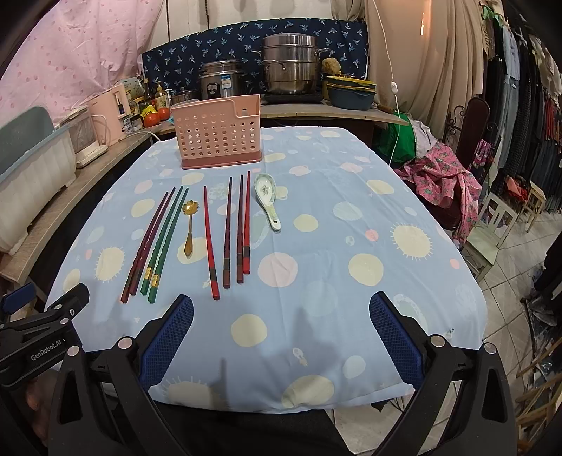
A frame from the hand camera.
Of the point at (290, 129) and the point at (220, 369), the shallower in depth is the point at (220, 369).
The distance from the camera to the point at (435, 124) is one hundred centimetres.
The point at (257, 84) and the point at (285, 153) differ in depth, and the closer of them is the point at (285, 153).
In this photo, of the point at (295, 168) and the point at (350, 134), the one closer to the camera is the point at (295, 168).
